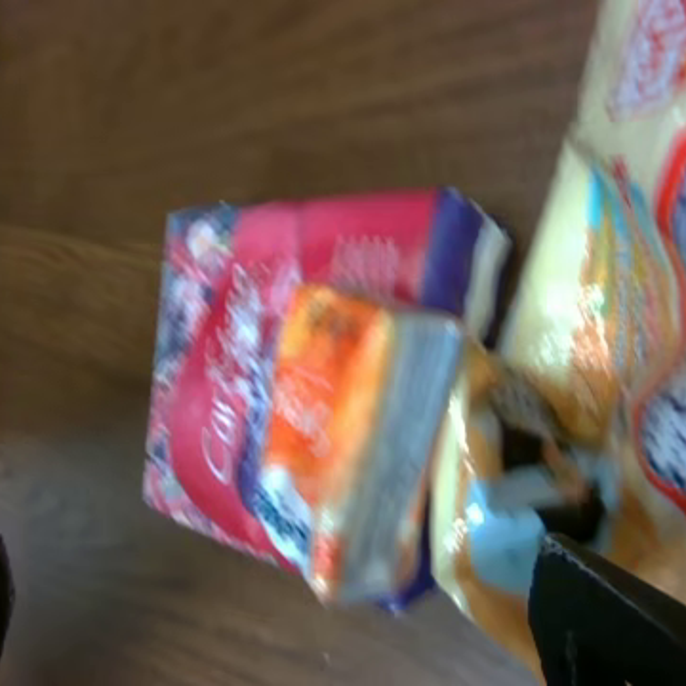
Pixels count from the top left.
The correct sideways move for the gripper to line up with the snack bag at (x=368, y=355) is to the right.
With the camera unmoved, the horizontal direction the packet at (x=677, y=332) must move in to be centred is left.
